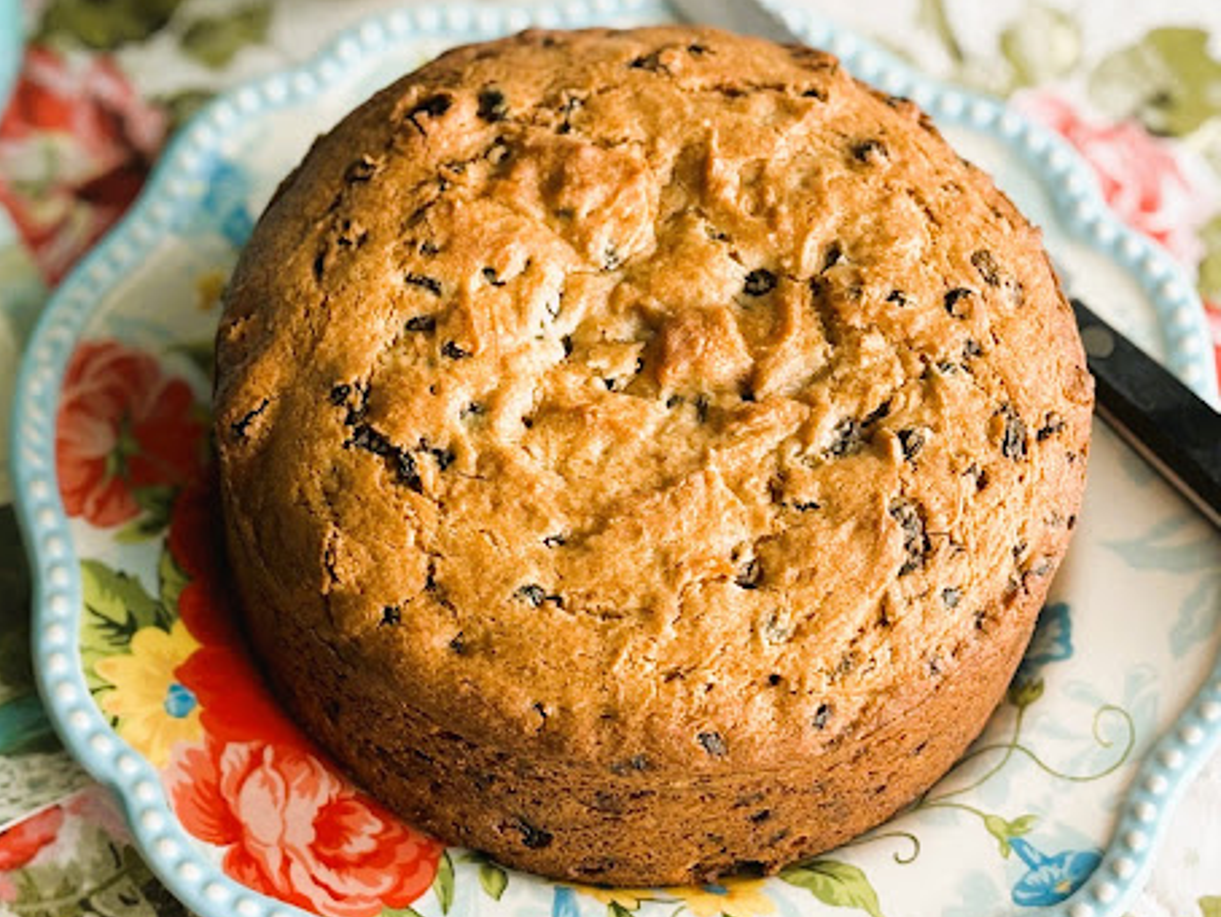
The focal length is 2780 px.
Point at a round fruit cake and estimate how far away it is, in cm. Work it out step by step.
Location: (644, 447)
Edges: (224, 326), (1047, 568)
Span in the image = √((1047 - 224)² + (568 - 326)²) = 858 px
Physical span ≈ 17.5 cm
Distance from the camera = focal length × physical span / span in the image = 2780 × 17.5 / 858 = 56.7 cm
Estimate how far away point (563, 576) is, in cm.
55.1
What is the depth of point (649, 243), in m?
0.58
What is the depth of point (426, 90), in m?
0.60
